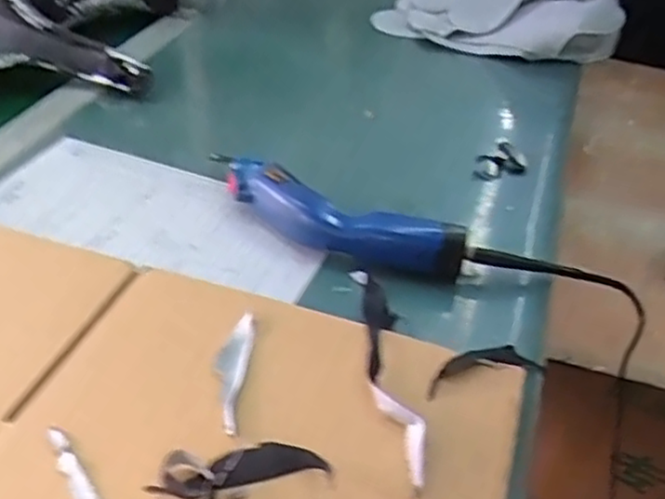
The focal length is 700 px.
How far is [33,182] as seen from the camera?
0.641 m

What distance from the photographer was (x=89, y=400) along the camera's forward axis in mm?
439

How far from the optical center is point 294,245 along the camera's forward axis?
0.591 meters

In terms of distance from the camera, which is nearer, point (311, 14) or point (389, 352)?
point (389, 352)

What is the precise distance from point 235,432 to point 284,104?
0.796 m

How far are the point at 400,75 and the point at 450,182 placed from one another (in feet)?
0.733

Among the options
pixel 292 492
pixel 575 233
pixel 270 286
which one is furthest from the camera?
pixel 575 233

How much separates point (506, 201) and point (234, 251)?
0.887ft

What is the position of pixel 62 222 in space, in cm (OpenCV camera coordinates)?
(-22.7, -2.3, 60.7)

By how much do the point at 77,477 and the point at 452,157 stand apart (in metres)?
0.854

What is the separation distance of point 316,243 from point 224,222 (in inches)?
3.45

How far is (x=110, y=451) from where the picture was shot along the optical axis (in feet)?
1.368

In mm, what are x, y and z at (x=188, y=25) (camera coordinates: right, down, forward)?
(-199, -310, 987)

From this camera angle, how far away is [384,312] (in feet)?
1.751

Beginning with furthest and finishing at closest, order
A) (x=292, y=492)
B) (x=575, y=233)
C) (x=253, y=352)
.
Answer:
(x=575, y=233), (x=253, y=352), (x=292, y=492)

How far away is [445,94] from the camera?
103.5 centimetres

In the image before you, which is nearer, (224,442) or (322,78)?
(224,442)

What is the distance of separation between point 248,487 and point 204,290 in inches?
6.52

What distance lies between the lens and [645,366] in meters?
0.914

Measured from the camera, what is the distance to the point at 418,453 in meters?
0.414

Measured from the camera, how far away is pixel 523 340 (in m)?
0.624

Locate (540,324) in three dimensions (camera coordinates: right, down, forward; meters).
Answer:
(0.187, 0.067, 0.620)

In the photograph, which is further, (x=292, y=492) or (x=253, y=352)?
(x=253, y=352)
